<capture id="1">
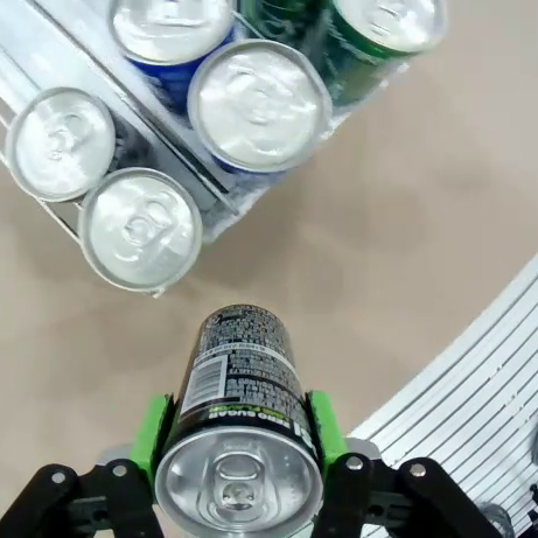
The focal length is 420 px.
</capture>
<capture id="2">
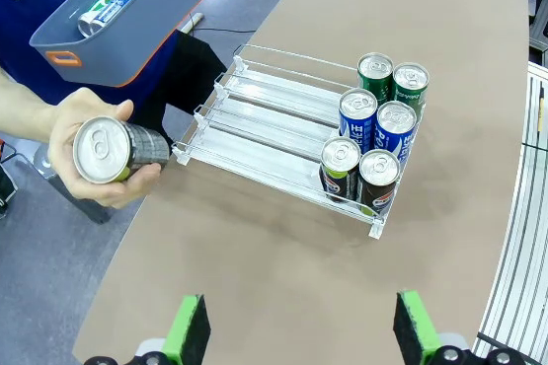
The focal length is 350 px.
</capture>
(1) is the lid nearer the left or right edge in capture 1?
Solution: left
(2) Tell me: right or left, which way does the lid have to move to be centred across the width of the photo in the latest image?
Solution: left
